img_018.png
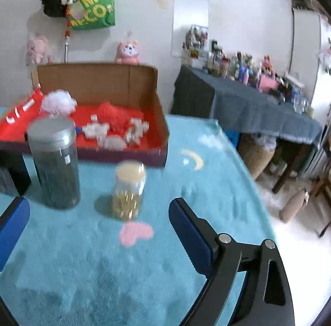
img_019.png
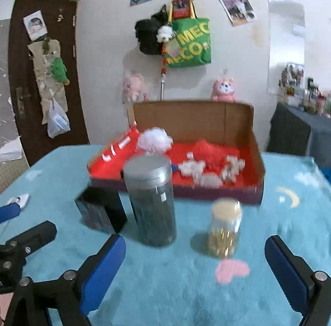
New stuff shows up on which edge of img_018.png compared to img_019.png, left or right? right
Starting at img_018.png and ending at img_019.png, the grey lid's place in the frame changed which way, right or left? right
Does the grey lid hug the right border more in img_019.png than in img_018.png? yes
